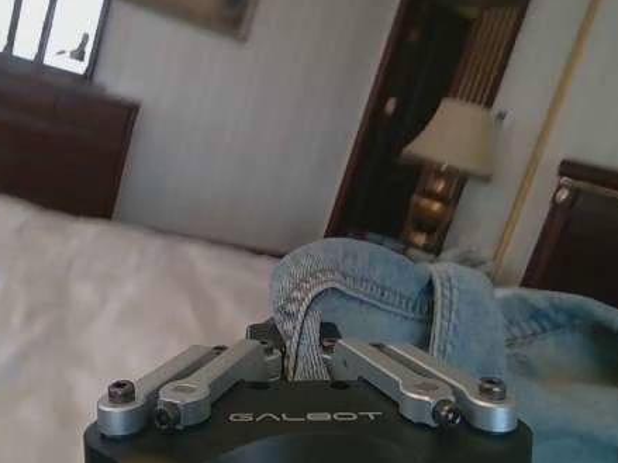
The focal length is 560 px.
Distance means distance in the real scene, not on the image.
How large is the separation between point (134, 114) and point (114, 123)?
0.11 metres

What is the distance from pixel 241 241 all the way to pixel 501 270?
180.2cm

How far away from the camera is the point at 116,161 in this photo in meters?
2.83

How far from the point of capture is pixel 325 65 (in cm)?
369.1

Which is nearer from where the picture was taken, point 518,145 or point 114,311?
point 114,311

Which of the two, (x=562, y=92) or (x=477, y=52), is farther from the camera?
(x=477, y=52)

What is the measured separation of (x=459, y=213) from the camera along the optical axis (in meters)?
2.93

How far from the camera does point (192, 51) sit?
3.29 m

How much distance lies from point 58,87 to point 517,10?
7.566ft

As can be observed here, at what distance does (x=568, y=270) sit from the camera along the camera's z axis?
229.9 cm

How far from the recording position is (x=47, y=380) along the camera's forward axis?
2.377 ft

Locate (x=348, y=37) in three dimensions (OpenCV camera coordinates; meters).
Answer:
(0.260, -1.302, 3.701)

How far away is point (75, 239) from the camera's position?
126.7 cm

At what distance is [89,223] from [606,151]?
6.451 feet

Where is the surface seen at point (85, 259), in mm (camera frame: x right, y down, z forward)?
(-490, 62, 1180)

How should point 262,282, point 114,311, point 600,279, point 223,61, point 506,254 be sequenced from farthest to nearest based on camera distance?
1. point 223,61
2. point 506,254
3. point 600,279
4. point 262,282
5. point 114,311

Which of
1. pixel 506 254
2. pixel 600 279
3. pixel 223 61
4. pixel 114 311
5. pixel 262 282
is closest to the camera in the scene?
pixel 114 311

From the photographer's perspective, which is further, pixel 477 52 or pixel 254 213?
pixel 254 213

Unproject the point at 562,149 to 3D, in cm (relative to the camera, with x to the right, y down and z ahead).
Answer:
(107.7, -35.1, 245.8)

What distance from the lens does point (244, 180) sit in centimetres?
368.8

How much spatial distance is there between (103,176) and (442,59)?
2315mm

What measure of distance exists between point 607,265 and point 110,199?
2.29m

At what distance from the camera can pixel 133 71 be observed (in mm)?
3175
